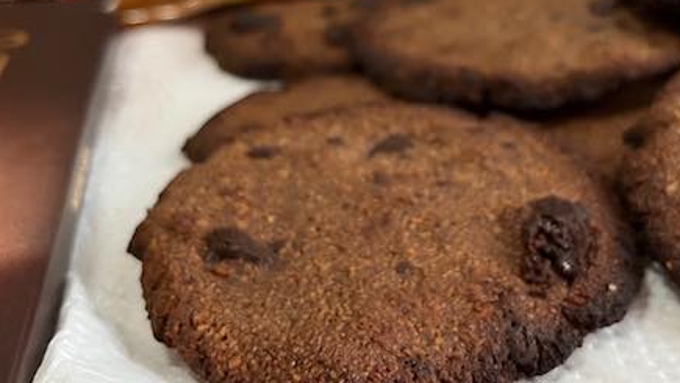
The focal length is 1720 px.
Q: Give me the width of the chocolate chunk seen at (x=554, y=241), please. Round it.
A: 0.01 m
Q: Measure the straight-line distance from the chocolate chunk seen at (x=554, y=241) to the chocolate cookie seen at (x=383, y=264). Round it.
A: 0.03 m
